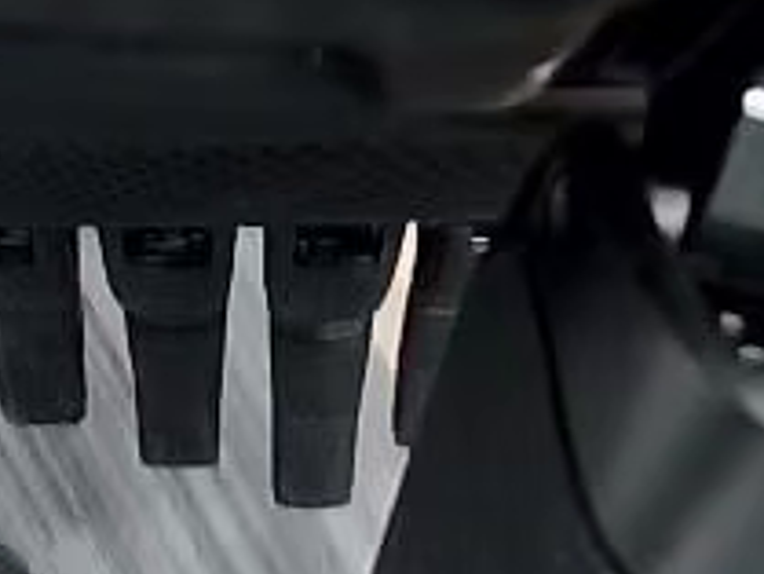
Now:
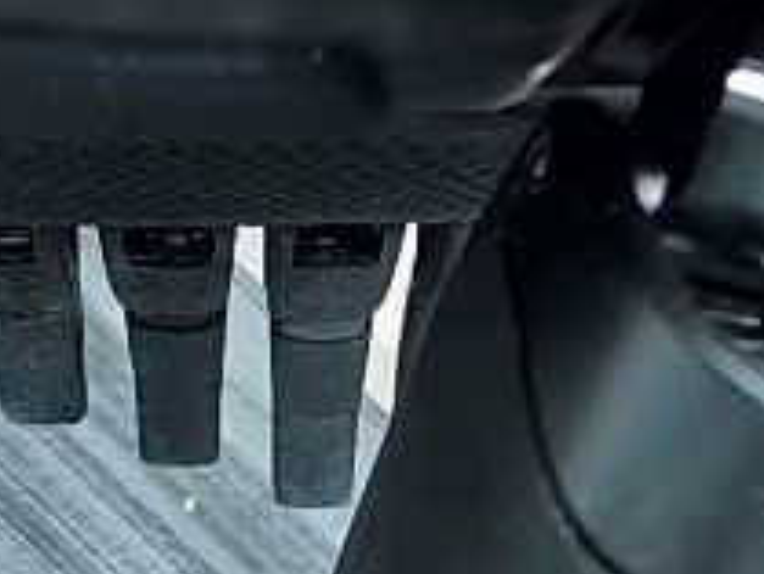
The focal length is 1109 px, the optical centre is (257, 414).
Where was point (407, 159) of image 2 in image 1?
on the gripper
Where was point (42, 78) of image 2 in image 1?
on the gripper
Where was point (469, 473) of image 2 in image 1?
on the gripper
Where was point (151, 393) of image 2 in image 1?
on the gripper
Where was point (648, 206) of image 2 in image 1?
on the gripper
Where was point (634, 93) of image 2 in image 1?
on the gripper
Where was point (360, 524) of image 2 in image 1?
on the gripper
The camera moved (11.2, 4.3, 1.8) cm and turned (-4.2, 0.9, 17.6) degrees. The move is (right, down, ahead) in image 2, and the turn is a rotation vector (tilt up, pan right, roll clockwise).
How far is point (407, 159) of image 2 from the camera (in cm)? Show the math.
In image 1: it moves with the camera, so can't triangulate
Depth ≈ 8.0 cm
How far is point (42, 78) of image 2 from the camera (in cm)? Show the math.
In image 1: it moves with the camera, so can't triangulate
Depth ≈ 6.3 cm
